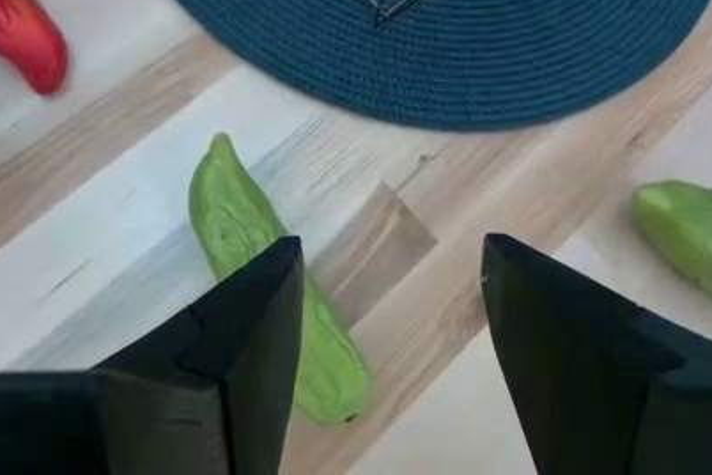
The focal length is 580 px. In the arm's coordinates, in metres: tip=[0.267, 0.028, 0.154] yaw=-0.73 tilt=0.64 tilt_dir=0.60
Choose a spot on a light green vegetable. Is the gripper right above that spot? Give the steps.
Light green vegetable: pixel (711, 233)
Where the gripper would land: (302, 296)
Gap right in the picture ≈ 0.185 m
Gap up in the picture ≈ 0.026 m
Picture right, in the arm's axes = (cos(yaw), sin(yaw)) = (cos(-0.73), sin(-0.73)) = (0.745, -0.667)
Picture up, in the arm's axes = (-sin(yaw), cos(yaw)) = (0.667, 0.745)
Move = gap right × picture right + gap up × picture up = 0.185 × (0.745, -0.667) + 0.026 × (0.667, 0.745) = (0.155, -0.104) m
Goal = tip + move = (0.267, 0.028) + (0.155, -0.104) = (0.422, -0.076) m
Distance to move = √(0.155² + (-0.104)²) = 0.187 m
Lined up (within 0.02 m)? 0.187 ≥ 0.02, so no
